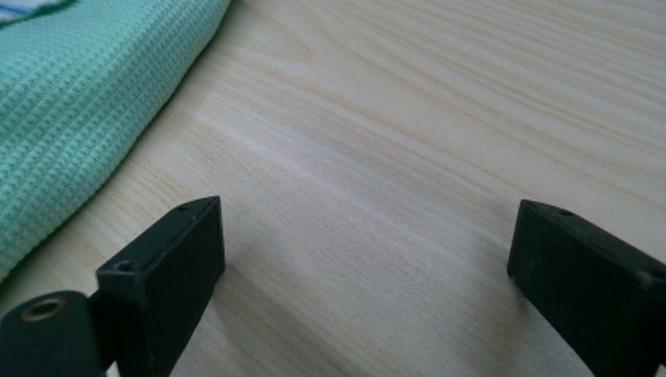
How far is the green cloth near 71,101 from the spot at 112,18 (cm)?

3.6 centimeters

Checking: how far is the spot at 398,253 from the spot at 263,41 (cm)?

10.7 centimeters

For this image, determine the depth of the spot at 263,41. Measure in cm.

14.8 centimeters

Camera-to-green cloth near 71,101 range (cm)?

10.3 centimeters

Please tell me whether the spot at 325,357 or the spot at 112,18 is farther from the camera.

the spot at 112,18

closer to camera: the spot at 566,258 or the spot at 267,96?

the spot at 566,258

